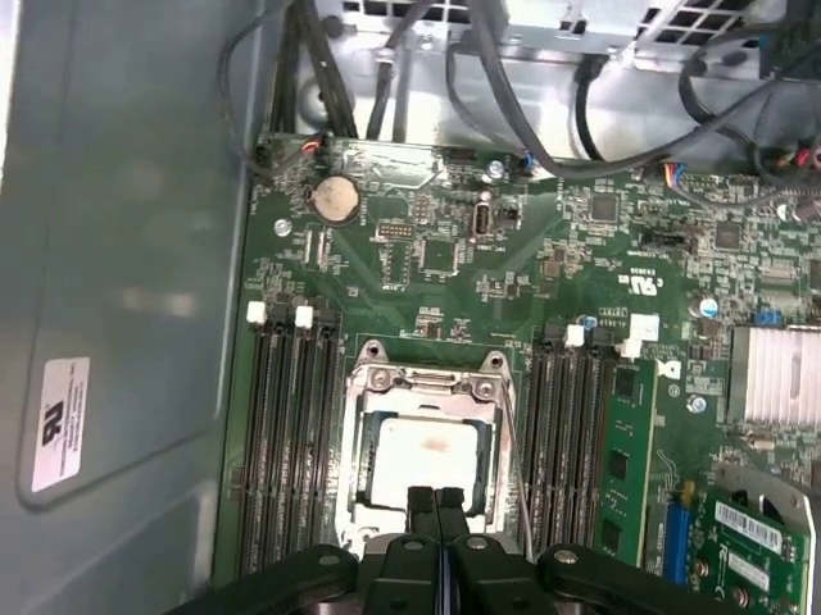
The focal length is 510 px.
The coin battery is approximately 2 cm in width.
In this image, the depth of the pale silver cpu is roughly 22 cm.
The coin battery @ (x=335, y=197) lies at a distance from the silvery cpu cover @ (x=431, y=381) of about 9 cm.
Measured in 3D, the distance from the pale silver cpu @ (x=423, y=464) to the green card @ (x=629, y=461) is 8 cm.
